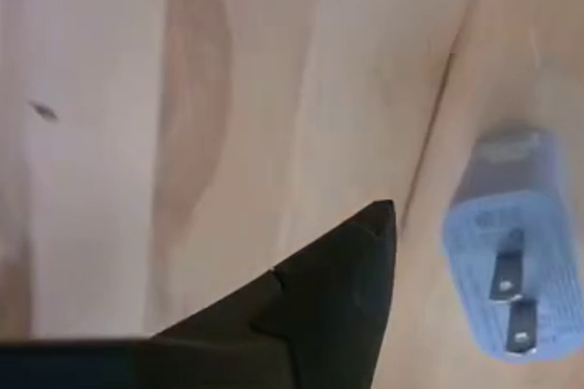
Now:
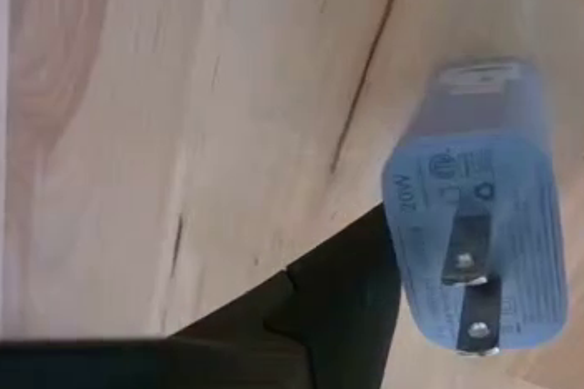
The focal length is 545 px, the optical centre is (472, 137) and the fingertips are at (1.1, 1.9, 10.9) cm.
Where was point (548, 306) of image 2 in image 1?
[574, 320]
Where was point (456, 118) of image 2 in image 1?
[493, 182]
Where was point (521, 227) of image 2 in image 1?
[547, 261]
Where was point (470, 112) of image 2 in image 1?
[503, 176]
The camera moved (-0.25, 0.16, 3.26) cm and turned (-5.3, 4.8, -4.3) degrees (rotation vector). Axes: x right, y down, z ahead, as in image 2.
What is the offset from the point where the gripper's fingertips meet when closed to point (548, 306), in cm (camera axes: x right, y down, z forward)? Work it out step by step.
In image 1: (574, 320)
Lens distortion: small
Corrected for the turn = (574, 320) rotated by (5.3, -4.8, 4.3) degrees = (514, 269)
Disparity in y = 269 - 306 = -37 px
Pixels from centre = 269 - 137 = 132 px
Depth = (focal length × move down - pixels from centre × move ahead) / disparity = (545 × 0.16 - 132 × 3.26) / (-37) = (87.2 - 430.32) / (-37) = -343.12 / (-37) = 9.3 cm
Right of the camera = (x - centre x) × depth / focal length = (548 - 472) × 9.3 / 545 = 1.3 cm
Down from the camera = (y - centre y) × depth / focal length = (306 - 137) × 9.3 / 545 = 2.9 cm
Offset = (right, down, depth) - fingertips = (1.3, 2.9, 9.3) - (1.1, 1.9, 10.9) = (0.2, 1.0, -1.6) cm
Between the fingers? yes
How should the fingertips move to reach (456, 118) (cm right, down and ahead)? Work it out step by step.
In image 1: (493, 182)
Lens distortion: small
Corrected for the turn = (493, 182) rotated by (5.3, -4.8, 4.3) degrees = (446, 131)
Disparity in y = 131 - 118 = 13 px
Pixels from centre = 131 - 137 = -6 px
Depth = (focal length × move down - pixels from centre × move ahead) / disparity = (545 × 0.16 - (-6) × 3.26) / 13 = (87.2 - (-19.56)) / 13 = 106.76 / 13 = 8.2 cm
Right of the camera = (x - centre x) × depth / focal length = (456 - 472) × 8.2 / 545 = -0.2 cm
Down from the camera = (y - centre y) × depth / focal length = (118 - 137) × 8.2 / 545 = -0.3 cm
Offset = (right, down, depth) - fingertips = (-0.2, -0.3, 8.2) - (1.1, 1.9, 10.9) = (-1.3, -2.2, -2.7) cm
Between the fingers? no
